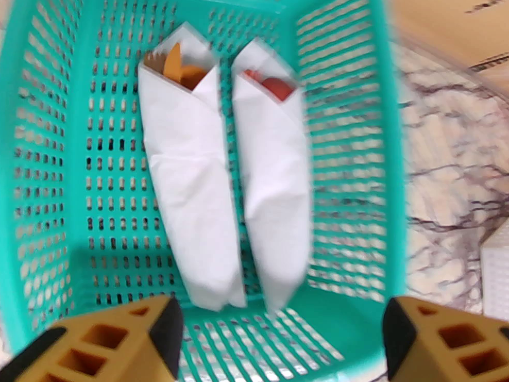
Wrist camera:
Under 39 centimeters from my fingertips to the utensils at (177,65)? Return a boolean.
true
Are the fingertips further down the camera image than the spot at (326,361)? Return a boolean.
false
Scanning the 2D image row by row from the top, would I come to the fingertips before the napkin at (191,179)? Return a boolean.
false
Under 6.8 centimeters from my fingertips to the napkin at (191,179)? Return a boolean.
false
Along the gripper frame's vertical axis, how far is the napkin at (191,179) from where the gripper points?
4.9 centimeters down
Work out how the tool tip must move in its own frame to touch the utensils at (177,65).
6.8 centimeters left / 2.3 centimeters up / 19.0 centimeters forward
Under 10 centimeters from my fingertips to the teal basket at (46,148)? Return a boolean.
false
